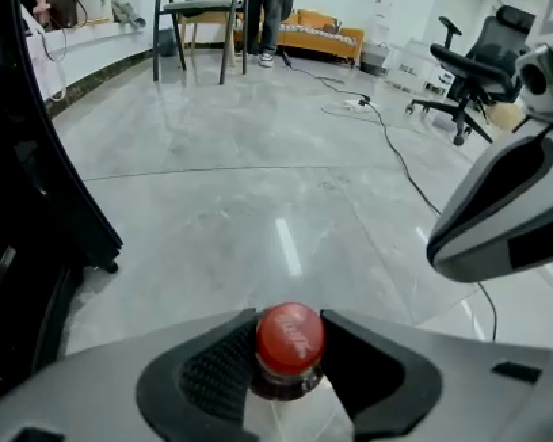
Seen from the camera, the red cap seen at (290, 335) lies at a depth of 3.3 inches.
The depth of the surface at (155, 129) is 22.5 inches.
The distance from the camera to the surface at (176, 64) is 53.9 inches.
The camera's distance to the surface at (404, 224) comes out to 16.4 inches.
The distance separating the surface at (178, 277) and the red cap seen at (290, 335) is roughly 10.1 inches.
